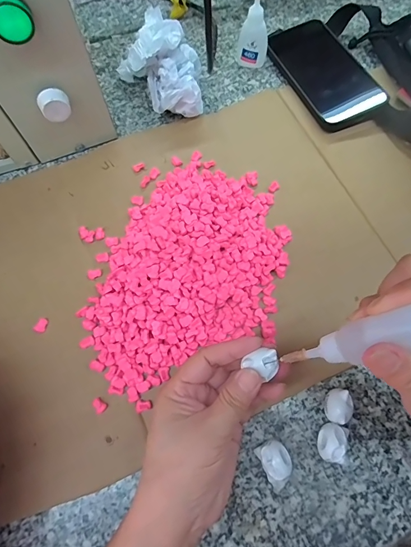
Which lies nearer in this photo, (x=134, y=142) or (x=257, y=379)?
(x=257, y=379)

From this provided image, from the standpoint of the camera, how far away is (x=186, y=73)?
35.1cm

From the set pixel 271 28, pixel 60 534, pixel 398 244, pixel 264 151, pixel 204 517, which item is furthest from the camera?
pixel 271 28

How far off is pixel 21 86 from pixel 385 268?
359 mm

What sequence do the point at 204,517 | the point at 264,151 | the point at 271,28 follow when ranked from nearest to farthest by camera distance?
1. the point at 204,517
2. the point at 264,151
3. the point at 271,28

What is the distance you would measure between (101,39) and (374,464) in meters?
0.55

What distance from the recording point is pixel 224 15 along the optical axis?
453mm

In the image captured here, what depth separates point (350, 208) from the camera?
338 millimetres

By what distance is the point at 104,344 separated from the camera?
28.6cm

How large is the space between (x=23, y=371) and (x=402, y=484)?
0.31 metres

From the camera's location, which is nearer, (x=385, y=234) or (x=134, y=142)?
(x=385, y=234)

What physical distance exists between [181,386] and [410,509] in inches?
7.59

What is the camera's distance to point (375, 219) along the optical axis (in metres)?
0.33

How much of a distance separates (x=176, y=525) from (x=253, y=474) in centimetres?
7.9

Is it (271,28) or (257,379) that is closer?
(257,379)

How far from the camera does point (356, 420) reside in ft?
0.88

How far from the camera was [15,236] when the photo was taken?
0.34m

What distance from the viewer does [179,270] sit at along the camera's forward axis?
0.28 meters

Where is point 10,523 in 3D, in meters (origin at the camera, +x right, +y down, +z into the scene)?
(-0.140, 0.179, 0.251)

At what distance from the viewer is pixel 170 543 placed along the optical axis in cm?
20.0

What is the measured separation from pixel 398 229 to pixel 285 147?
0.14 metres

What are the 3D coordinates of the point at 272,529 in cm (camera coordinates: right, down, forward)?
(4.8, 18.3, 24.5)

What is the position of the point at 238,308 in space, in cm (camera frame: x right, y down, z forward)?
(2.8, 3.0, 29.1)
